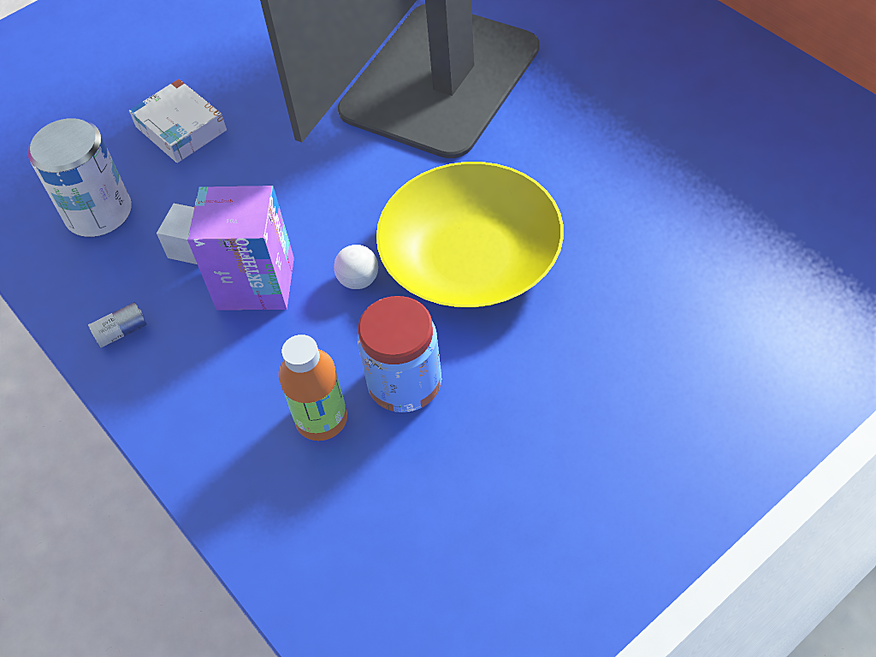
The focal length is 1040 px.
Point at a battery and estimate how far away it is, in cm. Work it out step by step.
Location: (117, 324)
Opposite edges: (94, 336), (141, 312)
Span in the image = sqrt((141 - 94)^2 + (336 - 312)^2) = 53 px
Physical span ≈ 5.0 cm
Depth = focal length * physical span / span in the image = 1040 * 5.0 / 53 = 98.1 cm
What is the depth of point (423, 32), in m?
1.26
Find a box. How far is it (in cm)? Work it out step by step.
Location: (178, 120)
Opposite edges: (150, 138), (206, 101)
Span in the image = sqrt((206 - 150)^2 + (138 - 101)^2) = 67 px
Physical span ≈ 7.6 cm
Depth = focal length * physical span / span in the image = 1040 * 7.6 / 67 = 118.0 cm
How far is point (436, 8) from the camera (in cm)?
109.8
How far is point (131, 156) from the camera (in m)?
1.19
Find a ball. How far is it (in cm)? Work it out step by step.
Location: (356, 267)
Opposite edges: (334, 266), (377, 266)
Span in the image = 377 - 334 = 43 px
Physical span ≈ 4.3 cm
Depth = focal length * physical span / span in the image = 1040 * 4.3 / 43 = 104.0 cm
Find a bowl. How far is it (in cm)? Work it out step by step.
Location: (470, 234)
Opposite edges: (376, 234), (563, 234)
Span in the image = 563 - 376 = 187 px
Physical span ≈ 18.6 cm
Depth = focal length * physical span / span in the image = 1040 * 18.6 / 187 = 103.4 cm
